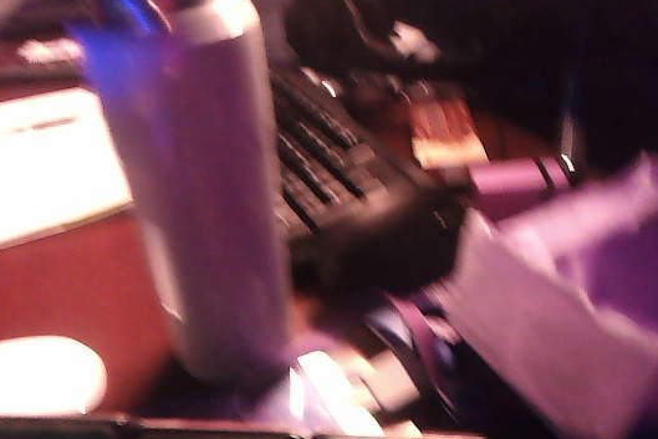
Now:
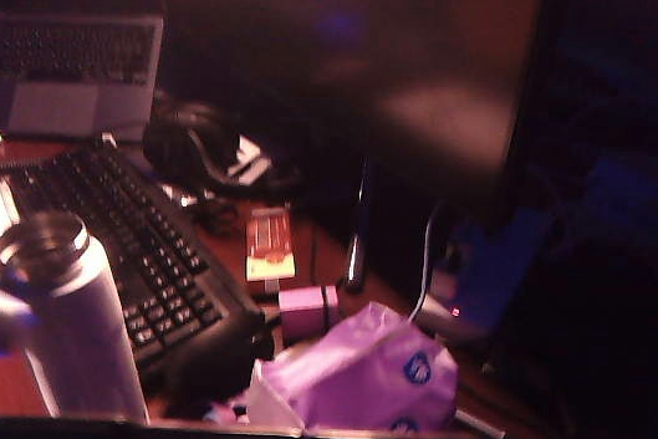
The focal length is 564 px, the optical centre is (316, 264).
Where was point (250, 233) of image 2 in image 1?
[418, 119]
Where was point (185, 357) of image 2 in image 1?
[348, 237]
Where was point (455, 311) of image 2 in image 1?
out of view
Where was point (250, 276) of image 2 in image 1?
[424, 164]
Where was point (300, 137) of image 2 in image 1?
[473, 20]
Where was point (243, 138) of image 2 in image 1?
[399, 22]
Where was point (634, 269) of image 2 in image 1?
out of view
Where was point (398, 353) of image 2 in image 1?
out of view
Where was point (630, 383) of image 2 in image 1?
out of view
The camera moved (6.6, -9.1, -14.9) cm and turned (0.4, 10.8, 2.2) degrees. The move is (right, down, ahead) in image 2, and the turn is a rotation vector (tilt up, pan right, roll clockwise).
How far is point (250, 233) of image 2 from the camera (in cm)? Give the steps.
Same point in image 1: (418, 119)
Lens distortion: small
With the camera's turn undone = (418, 119) rotated by (-0.4, -10.8, -2.2) degrees = (305, 124)
Shift in y = 124 - 233 = -109 px
Pixels from centre = 124 - 264 = -140 px
Depth = (focal length × move down - pixels from centre × move ahead) / shift = (564 × (-9.1) - (-140) × (-14.9)) / (-109) = (-5132.4 - 2086) / (-109) = -7218.4 / (-109) = 66.2 cm
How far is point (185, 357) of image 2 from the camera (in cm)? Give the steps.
Same point in image 1: (348, 237)
Lens distortion: small
With the camera's turn undone = (348, 237) rotated by (-0.4, -10.8, -2.2) degrees = (240, 242)
Shift in y = 242 - 357 = -115 px
Pixels from centre = 242 - 264 = -22 px
Depth = (focal length × move down - pixels from centre × move ahead) / shift = (564 × (-9.1) - (-22) × (-14.9)) / (-115) = (-5132.4 - 327.8) / (-115) = -5460.2 / (-115) = 47.5 cm
